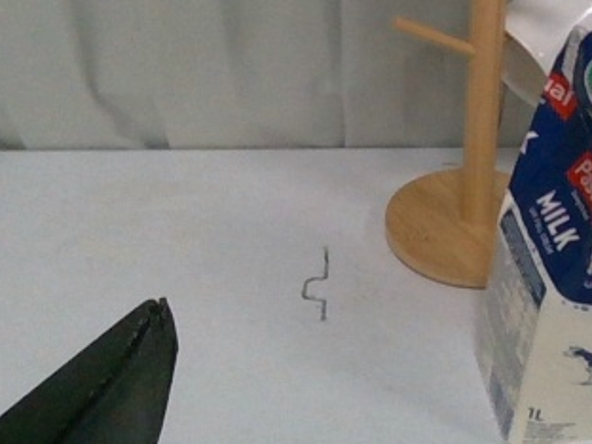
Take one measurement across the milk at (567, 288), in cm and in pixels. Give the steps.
Physical size ≈ 23.7 cm
Edges: (558, 443), (584, 13)
Apparent size = √((584 - 558)² + (443 - 13)²) = 431 px
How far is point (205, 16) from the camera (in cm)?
53.2
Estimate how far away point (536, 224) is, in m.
0.35
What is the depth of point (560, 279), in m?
0.32
